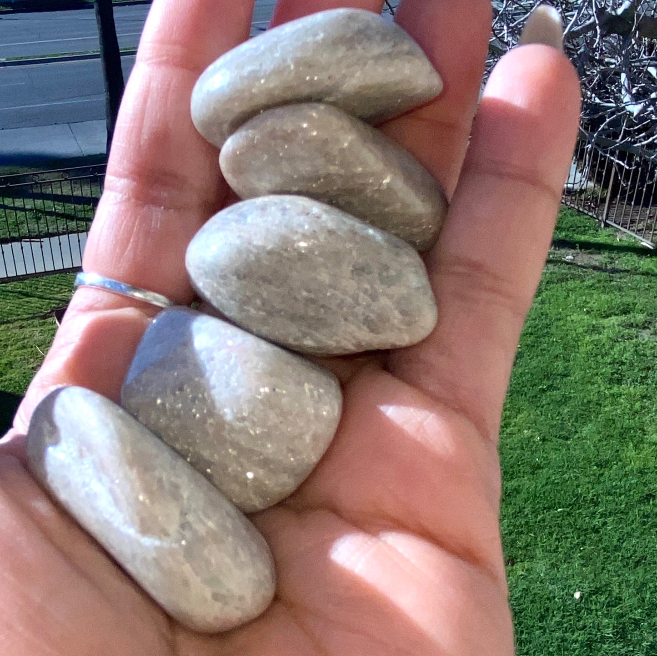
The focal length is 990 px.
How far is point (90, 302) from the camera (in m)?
0.178
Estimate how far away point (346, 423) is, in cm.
15.8
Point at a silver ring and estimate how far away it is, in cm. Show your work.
Position in the image: (120, 289)
Edges: (75, 276), (177, 304)
Apparent size = √((177 − 75)² + (304 − 276)²) = 106 px
Actual size ≈ 1.9 cm
Distance = focal length × actual size / apparent size = 990 × 1.9 / 106 = 17.7 cm
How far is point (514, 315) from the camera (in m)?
0.166
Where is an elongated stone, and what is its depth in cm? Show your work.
Position in the image: (311, 276)
Edges: (190, 244), (435, 311)
Apparent size = √((435 − 190)² + (311 − 244)²) = 254 px
Actual size ≈ 3.9 cm
Distance = focal length × actual size / apparent size = 990 × 3.9 / 254 = 15.2 cm
